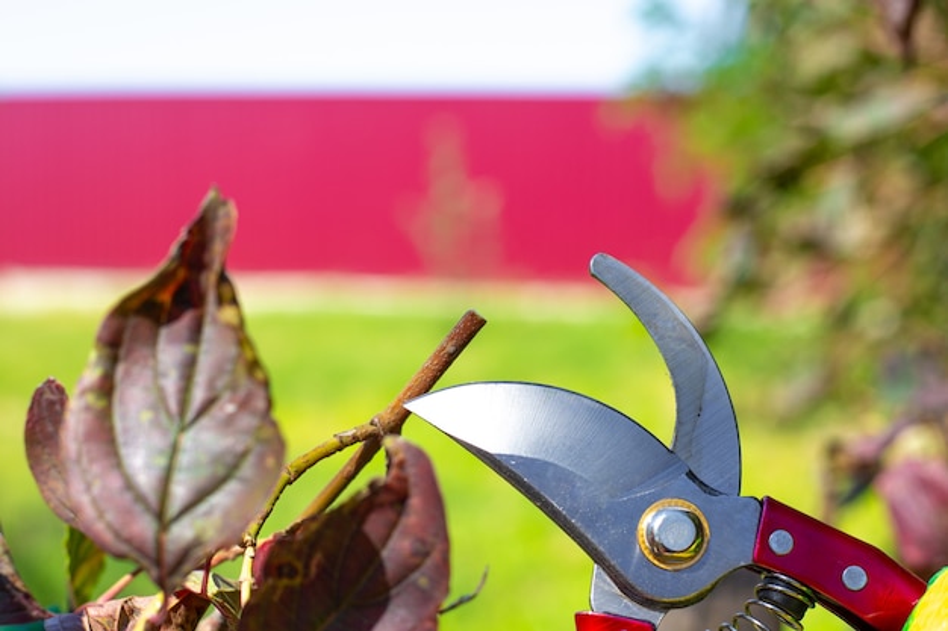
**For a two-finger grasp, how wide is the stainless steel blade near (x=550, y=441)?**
About 2 centimeters, judging by the image.

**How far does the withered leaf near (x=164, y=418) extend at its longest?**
I'd guess 6 centimeters.

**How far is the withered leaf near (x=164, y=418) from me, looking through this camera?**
The camera is 33 centimeters from the withered leaf near (x=164, y=418).

